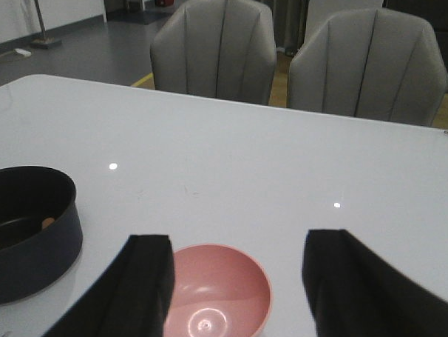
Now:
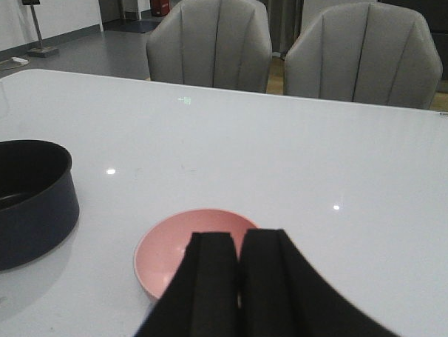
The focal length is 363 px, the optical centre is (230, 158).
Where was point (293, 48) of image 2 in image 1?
[298, 54]
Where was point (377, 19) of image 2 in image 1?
[384, 27]
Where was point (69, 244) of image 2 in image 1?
[73, 274]
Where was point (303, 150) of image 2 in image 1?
[305, 172]
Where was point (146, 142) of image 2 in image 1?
[149, 160]
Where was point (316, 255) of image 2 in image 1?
hidden
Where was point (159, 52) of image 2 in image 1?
[163, 55]
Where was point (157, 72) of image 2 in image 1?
[161, 76]
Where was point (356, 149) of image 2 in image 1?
[359, 172]
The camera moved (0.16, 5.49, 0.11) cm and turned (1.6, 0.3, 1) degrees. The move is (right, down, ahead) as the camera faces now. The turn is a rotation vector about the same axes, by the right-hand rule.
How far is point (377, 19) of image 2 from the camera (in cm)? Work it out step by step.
Match in image 1: (384, 27)
Lens distortion: small
Corrected for the turn = (384, 27) rotated by (-1.6, -0.3, -1) degrees = (378, 36)
Parallax in y = 36 − 19 = 17 px
Pixels from centre = 36 − 158 = -122 px
Depth = (focal length × move down − pixels from centre × move ahead) / parallax = (363 × 5.49 − (-122) × 0.11) / 17 = (1992.87 − (-13.42)) / 17 = 2006.29 / 17 = 118.0 cm
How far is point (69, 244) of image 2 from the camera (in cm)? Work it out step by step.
Match in image 1: (73, 274)
Lens distortion: small
Corrected for the turn = (73, 274) rotated by (-1.6, -0.3, -1) degrees = (71, 288)
Parallax in y = 288 − 244 = 44 px
Pixels from centre = 288 − 158 = 130 px
Depth = (focal length × move down − pixels from centre × move ahead) / parallax = (363 × 5.49 − 130 × 0.11) / 44 = (1992.87 − 14.3) / 44 = 1978.57 / 44 = 45.0 cm
